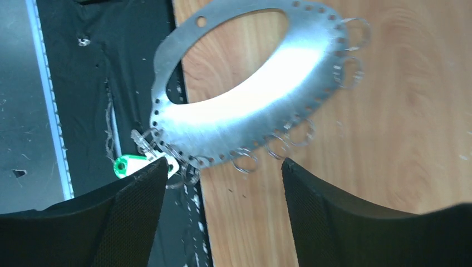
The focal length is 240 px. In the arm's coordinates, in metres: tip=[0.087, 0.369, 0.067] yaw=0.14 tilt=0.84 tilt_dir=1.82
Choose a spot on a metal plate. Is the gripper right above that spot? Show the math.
Metal plate: pixel (214, 126)
Spot straight below the gripper: (233, 153)
Gap right in the image ~ -0.017 m
Gap up in the image ~ 0.023 m
Image right, in the arm's axes = (cos(yaw), sin(yaw)) = (cos(0.14), sin(0.14)) = (0.990, 0.140)
Image up, in the arm's axes = (-sin(yaw), cos(yaw)) = (-0.140, 0.990)
Move = gap right * image right + gap up * image up = -0.017 * (0.990, 0.140) + 0.023 * (-0.140, 0.990) = (-0.020, 0.020) m
New position = tip + move = (0.087, 0.369) + (-0.020, 0.020) = (0.067, 0.389) m
Distance to move = sqrt((-0.020)**2 + 0.020**2) = 0.028 m
Lined up (within 0.02 m)? 0.028 >= 0.02, so no
